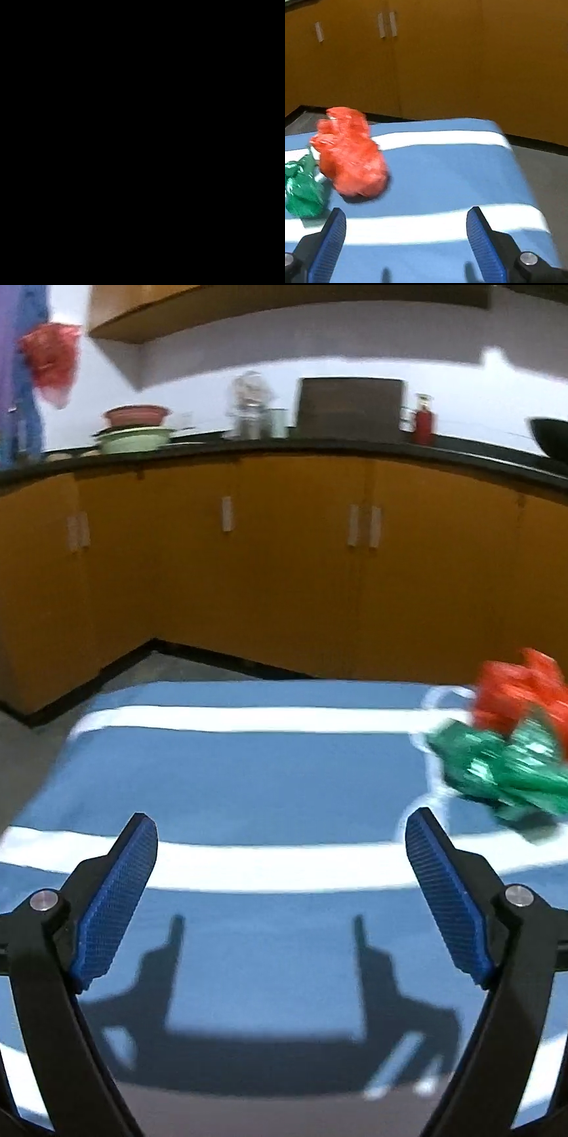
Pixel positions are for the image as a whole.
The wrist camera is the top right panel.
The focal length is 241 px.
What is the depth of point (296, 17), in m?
1.045
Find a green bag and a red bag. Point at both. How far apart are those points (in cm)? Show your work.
Green bag: at (302, 190), depth ~ 22.9 cm
Red bag: at (352, 155), depth ~ 23.4 cm
Offset across the image ~ 6.3 cm
Depth offset = 23.4 - 22.9 = 0.5 cm
Straight-line distance = sqrt(offset across the image**2 + depth offset**2) = sqrt(6.3**2 + 0.5**2) = 6.3 cm
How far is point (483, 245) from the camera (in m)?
0.091
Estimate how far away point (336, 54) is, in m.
1.102
